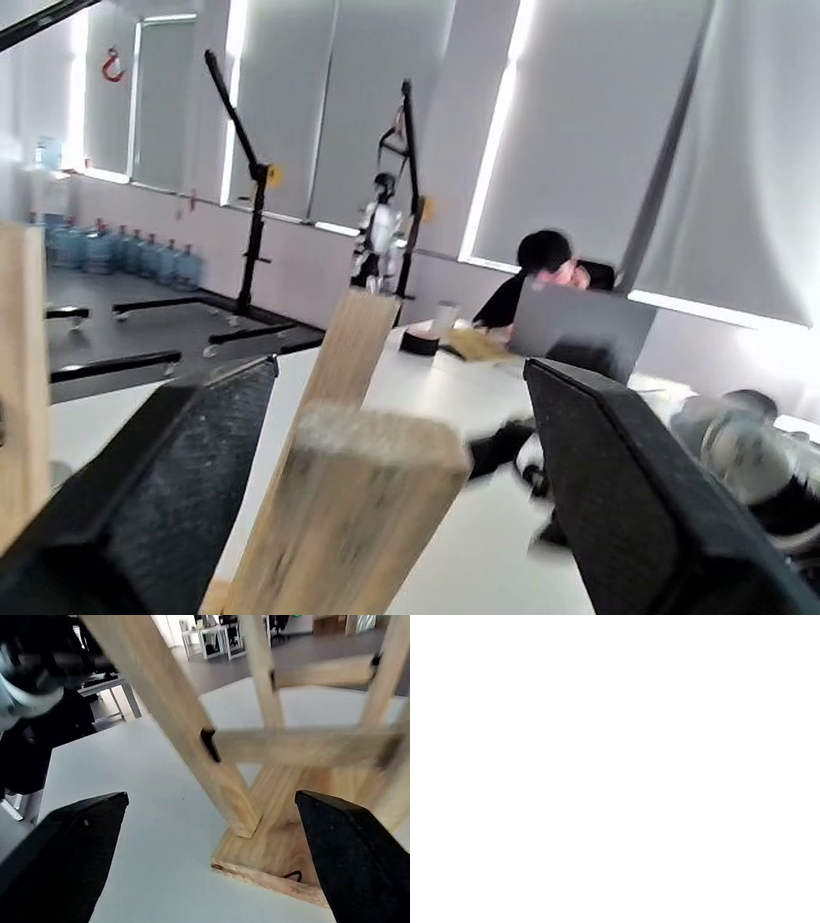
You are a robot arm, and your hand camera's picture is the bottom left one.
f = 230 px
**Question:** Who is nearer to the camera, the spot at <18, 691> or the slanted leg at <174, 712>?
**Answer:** slanted leg at <174, 712>

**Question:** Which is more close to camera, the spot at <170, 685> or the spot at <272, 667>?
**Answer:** spot at <170, 685>

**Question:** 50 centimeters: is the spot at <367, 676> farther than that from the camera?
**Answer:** No

